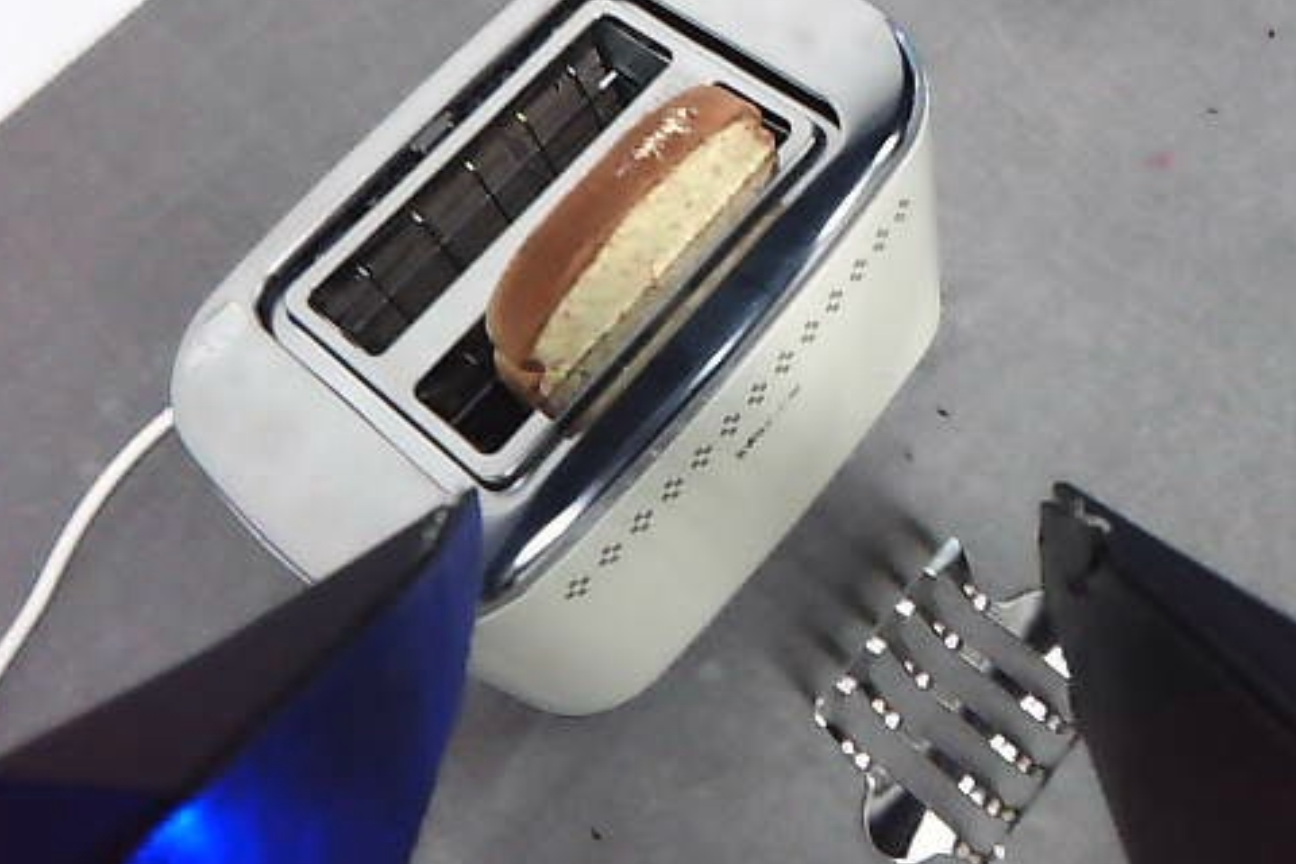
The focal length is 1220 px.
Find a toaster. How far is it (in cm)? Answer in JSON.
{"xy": [344, 409], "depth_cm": 36.8}
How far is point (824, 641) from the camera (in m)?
0.491
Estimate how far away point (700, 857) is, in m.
0.461
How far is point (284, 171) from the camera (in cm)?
65.2
